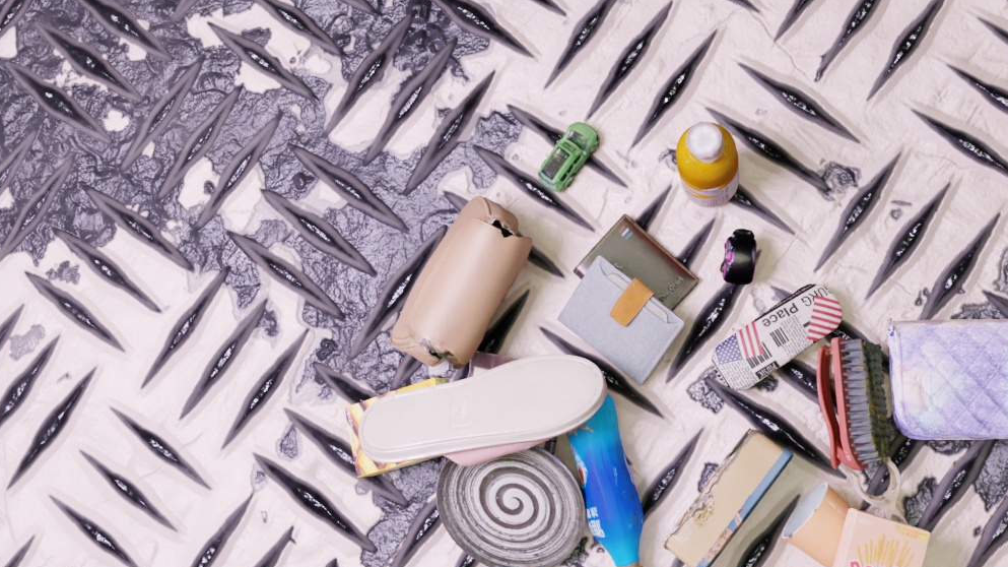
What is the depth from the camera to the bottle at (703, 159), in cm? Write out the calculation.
Edges: (707, 121), (707, 207)
Actual size across the line of sight ≈ 9.4 cm
Size in the image = 207 - 121 = 86 px
Focal length ≈ 930 px
Depth = focal length × actual size / size in the image = 930 × 9.4 / 86 = 101.7 cm
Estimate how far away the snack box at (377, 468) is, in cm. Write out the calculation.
Edges: (345, 411), (447, 381)
Actual size across the line of sight ≈ 12.5 cm
Size in the image = √((447 - 345)² + (411 - 381)²) = 106 px
Depth = focal length × actual size / size in the image = 930 × 12.5 / 106 = 109.7 cm
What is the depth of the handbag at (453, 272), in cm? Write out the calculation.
Edges: (505, 209), (420, 362)
Actual size across the line of sight ≈ 20.1 cm
Size in the image = √((505 - 420)² + (362 - 209)²) = 175 px
Depth = focal length × actual size / size in the image = 930 × 20.1 / 175 = 106.8 cm
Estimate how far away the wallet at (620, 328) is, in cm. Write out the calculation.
Edges: (575, 288), (664, 355)
Actual size across the line of sight ≈ 12.9 cm
Size in the image = √((664 - 575)² + (355 - 288)²) = 111 px
Depth = focal length × actual size / size in the image = 930 × 12.9 / 111 = 108.1 cm
